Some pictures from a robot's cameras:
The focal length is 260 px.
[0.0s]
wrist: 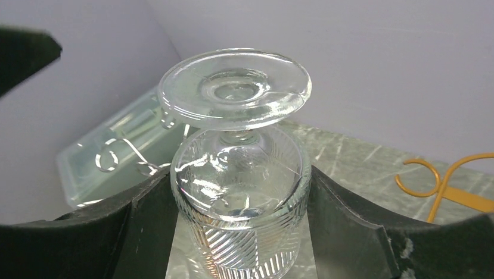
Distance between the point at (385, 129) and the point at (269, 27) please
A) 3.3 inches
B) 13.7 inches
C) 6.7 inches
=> B
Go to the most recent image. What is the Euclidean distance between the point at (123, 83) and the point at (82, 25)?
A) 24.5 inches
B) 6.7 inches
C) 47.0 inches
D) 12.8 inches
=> B
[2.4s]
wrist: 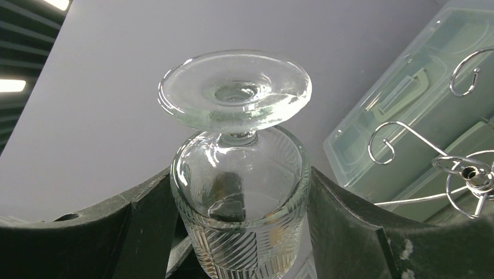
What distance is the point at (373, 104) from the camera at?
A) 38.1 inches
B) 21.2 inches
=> B
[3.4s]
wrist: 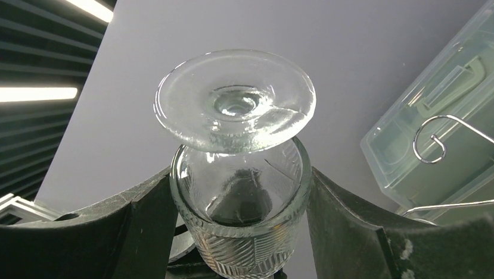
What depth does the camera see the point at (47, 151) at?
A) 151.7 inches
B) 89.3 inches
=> B
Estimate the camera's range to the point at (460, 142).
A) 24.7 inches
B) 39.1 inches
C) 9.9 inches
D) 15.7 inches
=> D
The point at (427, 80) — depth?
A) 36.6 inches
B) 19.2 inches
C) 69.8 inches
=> B
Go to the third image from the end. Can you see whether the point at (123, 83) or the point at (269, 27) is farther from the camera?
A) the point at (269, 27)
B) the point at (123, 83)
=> B
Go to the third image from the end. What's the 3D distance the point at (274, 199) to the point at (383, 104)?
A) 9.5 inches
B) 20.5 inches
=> B
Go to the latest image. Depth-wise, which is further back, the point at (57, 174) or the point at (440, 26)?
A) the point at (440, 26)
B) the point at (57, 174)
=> B
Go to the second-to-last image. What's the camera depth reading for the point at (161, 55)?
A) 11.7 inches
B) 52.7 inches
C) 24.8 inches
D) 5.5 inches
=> C
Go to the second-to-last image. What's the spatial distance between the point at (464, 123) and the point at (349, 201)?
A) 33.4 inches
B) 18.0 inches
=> B
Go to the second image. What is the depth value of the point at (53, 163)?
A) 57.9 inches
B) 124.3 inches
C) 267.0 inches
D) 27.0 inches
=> D
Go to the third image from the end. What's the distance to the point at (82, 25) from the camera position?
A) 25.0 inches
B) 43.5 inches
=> A
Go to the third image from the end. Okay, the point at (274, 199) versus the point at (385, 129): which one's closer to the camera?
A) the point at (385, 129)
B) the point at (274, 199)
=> B
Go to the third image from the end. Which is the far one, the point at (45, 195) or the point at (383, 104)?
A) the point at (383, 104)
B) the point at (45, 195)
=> B
